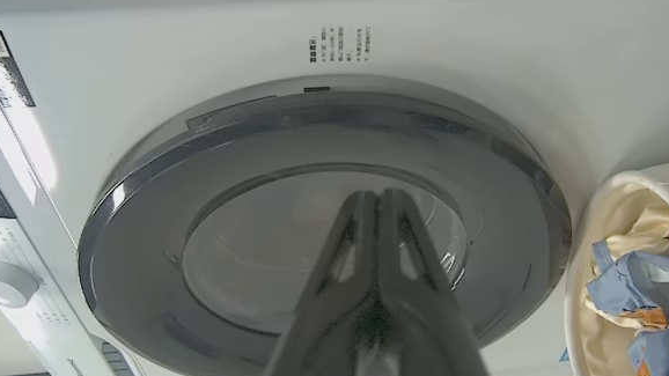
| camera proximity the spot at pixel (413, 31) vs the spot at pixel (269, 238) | The spot at pixel (413, 31) |
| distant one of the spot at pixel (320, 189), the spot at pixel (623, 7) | The spot at pixel (320, 189) |
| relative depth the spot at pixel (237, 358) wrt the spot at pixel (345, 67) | 26.0 centimeters |
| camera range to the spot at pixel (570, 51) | 43.6 centimeters |
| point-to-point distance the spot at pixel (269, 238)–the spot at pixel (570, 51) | 33.4 centimeters |
